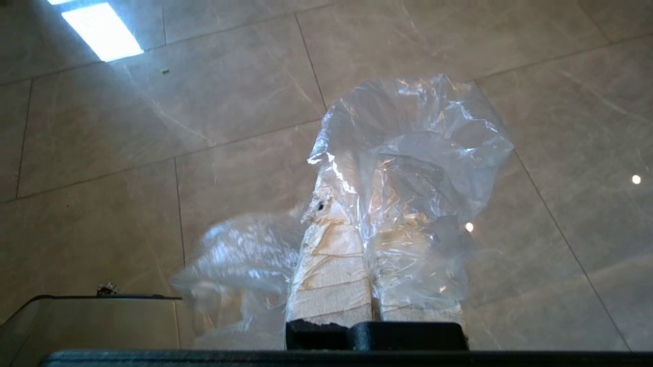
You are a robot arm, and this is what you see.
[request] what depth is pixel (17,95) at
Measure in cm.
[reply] ~93.7 cm
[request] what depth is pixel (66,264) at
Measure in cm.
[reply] ~73.4 cm
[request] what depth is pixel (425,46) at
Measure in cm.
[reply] ~92.7 cm
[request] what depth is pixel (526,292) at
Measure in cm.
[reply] ~66.0 cm
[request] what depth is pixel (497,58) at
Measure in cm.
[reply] ~90.1 cm
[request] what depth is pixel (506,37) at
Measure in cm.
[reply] ~92.9 cm
